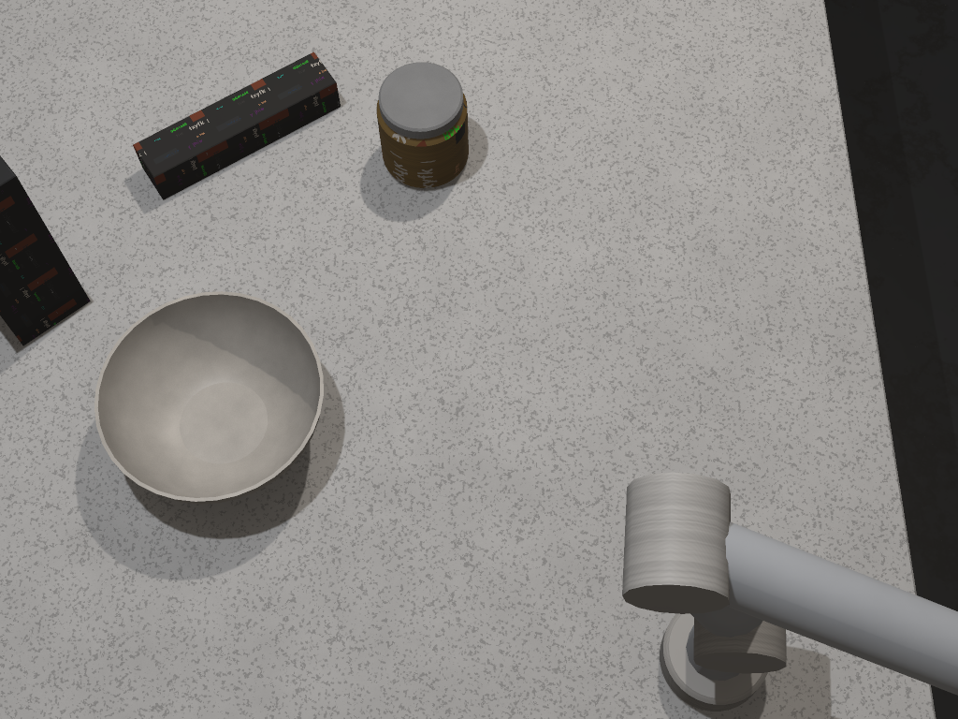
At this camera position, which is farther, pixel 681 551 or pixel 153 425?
pixel 153 425

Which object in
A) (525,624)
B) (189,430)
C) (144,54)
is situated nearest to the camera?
(525,624)

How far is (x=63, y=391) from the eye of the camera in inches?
46.44

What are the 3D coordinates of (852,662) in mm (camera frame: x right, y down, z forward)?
(297, 241, 1070)

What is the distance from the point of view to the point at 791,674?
1.067 m

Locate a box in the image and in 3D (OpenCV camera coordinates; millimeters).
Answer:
(238, 125), at (-223, -216, 1248)

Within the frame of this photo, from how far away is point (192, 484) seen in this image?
112.4cm

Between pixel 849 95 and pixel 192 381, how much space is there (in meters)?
1.358

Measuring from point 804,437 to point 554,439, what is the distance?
214mm

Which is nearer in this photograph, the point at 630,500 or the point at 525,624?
the point at 630,500

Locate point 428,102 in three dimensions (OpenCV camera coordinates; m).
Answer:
(-0.045, -0.227, 1.190)

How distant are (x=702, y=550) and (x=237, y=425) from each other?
1.670ft

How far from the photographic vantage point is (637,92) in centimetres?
130.7

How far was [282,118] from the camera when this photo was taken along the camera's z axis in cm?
126.4

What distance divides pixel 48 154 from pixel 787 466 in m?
0.744

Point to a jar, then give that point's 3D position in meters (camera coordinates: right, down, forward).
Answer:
(423,124), at (-0.049, -0.205, 1.180)

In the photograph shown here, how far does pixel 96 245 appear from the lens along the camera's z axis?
4.074 feet

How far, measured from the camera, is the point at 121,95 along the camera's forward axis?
1.313m

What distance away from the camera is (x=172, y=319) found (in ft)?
3.778
